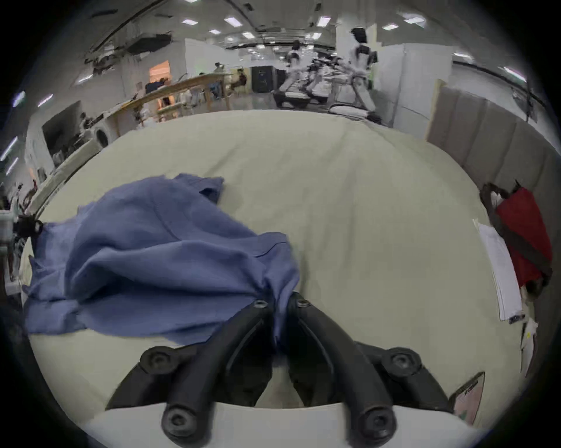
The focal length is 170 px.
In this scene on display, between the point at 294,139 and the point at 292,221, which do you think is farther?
the point at 294,139

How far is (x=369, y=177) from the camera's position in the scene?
238 mm

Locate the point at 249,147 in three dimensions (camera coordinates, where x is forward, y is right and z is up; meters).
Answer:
(0.306, -0.061, 0.154)

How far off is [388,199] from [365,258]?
11.5 centimetres

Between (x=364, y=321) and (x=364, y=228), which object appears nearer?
(x=364, y=321)

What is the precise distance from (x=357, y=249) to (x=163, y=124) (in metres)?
1.056

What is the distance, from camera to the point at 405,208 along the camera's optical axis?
19.0 centimetres

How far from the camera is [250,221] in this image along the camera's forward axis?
154 millimetres

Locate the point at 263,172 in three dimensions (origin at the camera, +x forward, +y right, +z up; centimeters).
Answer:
(23.6, -2.4, 7.6)

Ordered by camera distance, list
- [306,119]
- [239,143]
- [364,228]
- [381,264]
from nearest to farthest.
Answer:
[381,264]
[364,228]
[239,143]
[306,119]

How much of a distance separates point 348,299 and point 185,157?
14.21 inches

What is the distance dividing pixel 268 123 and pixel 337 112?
5.942ft

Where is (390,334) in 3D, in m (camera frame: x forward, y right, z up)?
(0.093, 0.086, -0.087)

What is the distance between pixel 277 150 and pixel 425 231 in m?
0.280

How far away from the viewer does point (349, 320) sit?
4.16 inches

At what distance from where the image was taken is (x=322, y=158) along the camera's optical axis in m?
0.274

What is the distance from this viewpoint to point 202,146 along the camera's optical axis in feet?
1.062

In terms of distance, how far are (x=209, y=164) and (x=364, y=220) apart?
25.4 centimetres

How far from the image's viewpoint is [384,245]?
5.87 inches

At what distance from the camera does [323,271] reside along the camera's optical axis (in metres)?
0.132

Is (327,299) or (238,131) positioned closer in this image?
(327,299)

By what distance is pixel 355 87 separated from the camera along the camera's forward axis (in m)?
1.468

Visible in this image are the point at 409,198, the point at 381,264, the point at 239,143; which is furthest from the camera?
the point at 239,143
